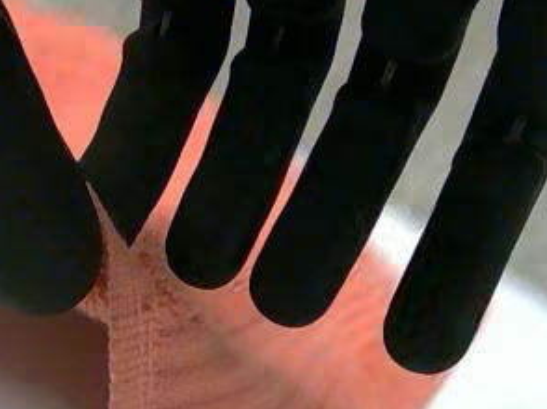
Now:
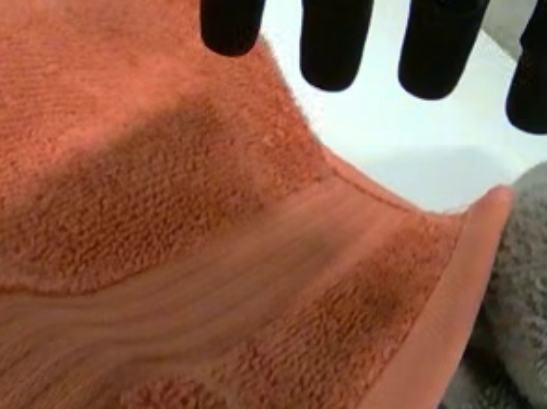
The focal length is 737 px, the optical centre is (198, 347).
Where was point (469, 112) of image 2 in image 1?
[499, 361]
